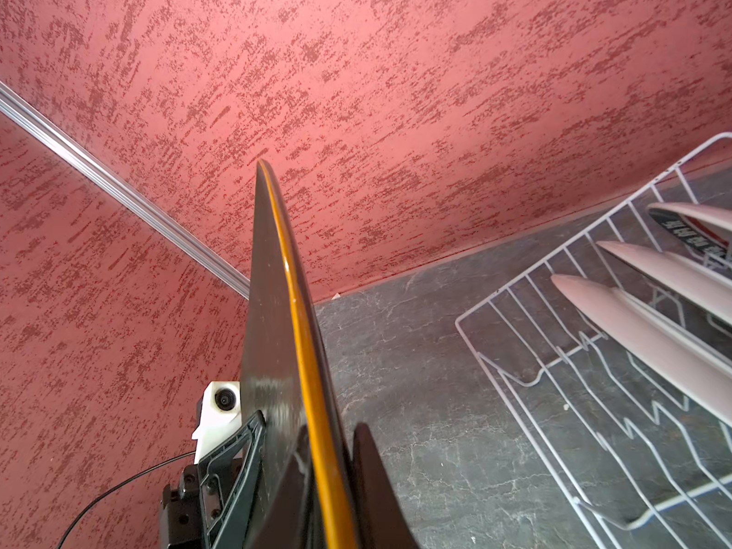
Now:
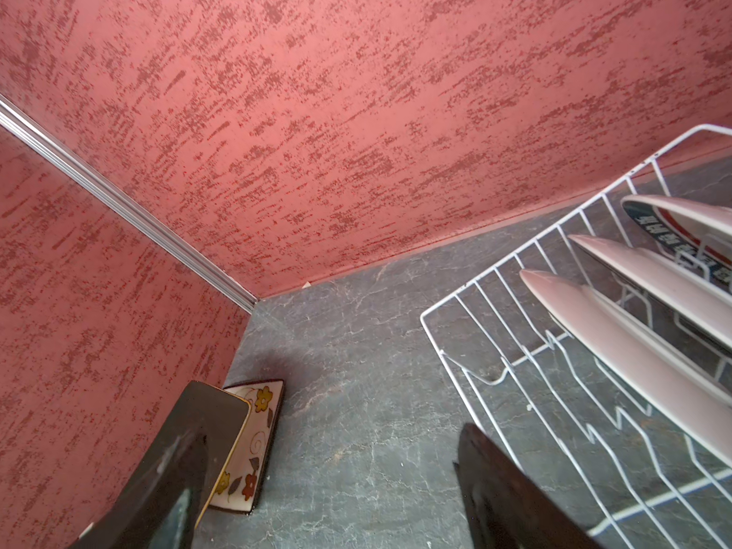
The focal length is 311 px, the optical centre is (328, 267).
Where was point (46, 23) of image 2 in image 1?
[112, 73]
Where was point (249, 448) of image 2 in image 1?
hidden
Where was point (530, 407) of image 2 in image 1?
[567, 406]
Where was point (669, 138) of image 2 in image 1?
[692, 145]
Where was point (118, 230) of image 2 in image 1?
[163, 250]
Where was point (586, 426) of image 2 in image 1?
[625, 422]
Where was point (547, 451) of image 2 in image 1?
[587, 448]
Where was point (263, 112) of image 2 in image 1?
[299, 139]
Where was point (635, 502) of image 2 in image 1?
[677, 493]
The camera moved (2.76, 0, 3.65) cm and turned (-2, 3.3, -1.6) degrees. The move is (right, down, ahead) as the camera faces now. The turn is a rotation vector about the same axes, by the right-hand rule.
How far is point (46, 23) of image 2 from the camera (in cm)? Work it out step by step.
Match in image 1: (112, 73)
Lens distortion: small, but non-square pixels can throw off triangulation
Estimated depth: about 46.4 cm
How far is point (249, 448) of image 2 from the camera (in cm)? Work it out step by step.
Match in image 1: hidden, so can't triangulate
Estimated depth: about 58.0 cm
